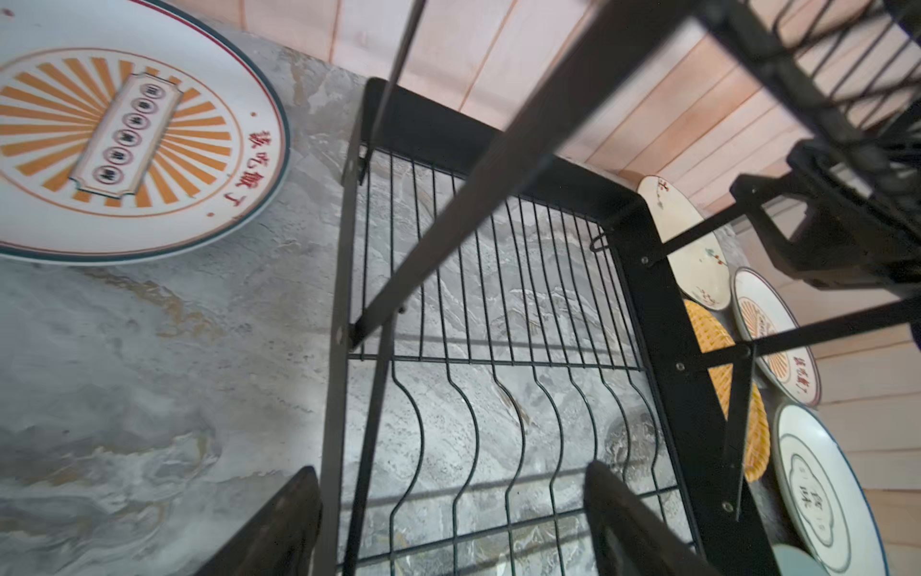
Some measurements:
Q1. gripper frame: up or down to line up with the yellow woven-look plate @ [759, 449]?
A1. down

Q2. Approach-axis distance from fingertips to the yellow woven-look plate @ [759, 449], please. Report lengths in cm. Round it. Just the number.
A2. 18

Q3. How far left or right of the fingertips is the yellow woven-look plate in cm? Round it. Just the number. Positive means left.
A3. -33

